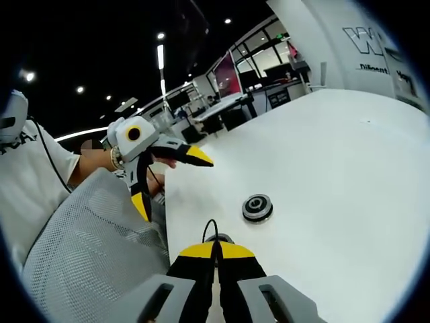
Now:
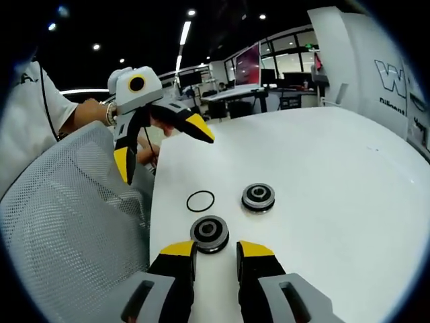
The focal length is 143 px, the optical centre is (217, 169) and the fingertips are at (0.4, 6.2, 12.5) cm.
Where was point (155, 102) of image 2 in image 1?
[154, 144]
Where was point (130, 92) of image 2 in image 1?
[130, 142]
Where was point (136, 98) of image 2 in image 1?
[137, 146]
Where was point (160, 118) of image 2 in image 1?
[162, 156]
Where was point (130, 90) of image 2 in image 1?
[130, 140]
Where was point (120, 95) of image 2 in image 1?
[122, 146]
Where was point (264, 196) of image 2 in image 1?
[261, 205]
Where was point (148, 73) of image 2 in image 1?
[141, 122]
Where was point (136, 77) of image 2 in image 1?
[131, 128]
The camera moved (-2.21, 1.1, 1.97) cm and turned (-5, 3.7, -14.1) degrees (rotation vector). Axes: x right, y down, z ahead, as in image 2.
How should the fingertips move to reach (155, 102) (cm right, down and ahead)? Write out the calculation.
Same point in image 1: (154, 144)
Lens distortion: too large to triangulate
Estimated depth: about 20.0 cm
Right of the camera: about -10.1 cm
Down from the camera: about -11.0 cm
Offset = (right, down, depth) - fingertips = (-10.1, -11.0, 20.0) - (0.4, 6.2, 12.5) = (-10.5, -17.2, 7.5) cm
Would the fingertips close on that exact spot? no
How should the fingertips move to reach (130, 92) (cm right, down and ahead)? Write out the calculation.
Same point in image 1: (130, 142)
Lens distortion: too large to triangulate
Estimated depth: about 16.3 cm
Right of the camera: about -13.2 cm
Down from the camera: about -11.6 cm
Offset = (right, down, depth) - fingertips = (-13.2, -11.6, 16.3) - (0.4, 6.2, 12.5) = (-13.6, -17.8, 3.8) cm
Would the fingertips close on that exact spot? no
